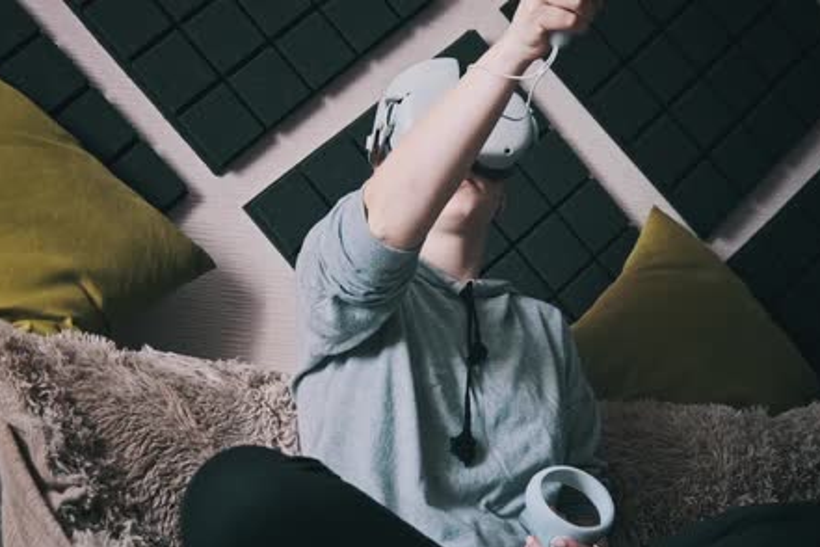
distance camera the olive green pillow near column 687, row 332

about 9.4ft

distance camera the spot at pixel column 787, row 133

about 10.9ft

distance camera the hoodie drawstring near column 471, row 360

about 7.3ft

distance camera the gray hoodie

about 7.1ft

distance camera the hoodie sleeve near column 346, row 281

about 6.6ft

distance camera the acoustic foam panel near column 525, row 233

about 9.9ft

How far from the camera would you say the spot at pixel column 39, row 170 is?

about 8.4ft

